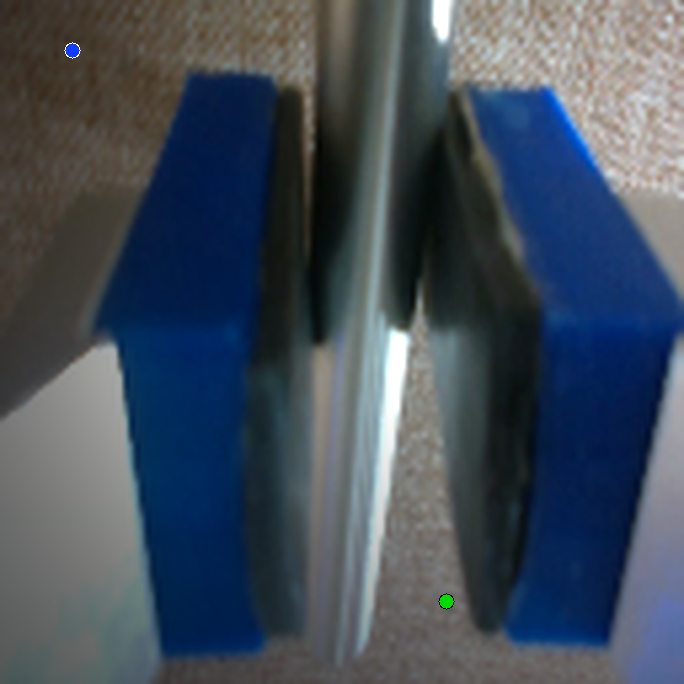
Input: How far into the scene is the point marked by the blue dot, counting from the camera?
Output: 4.7 in.
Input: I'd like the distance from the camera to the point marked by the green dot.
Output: 7.2 in.
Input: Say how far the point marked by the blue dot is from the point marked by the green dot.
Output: 5.4 in.
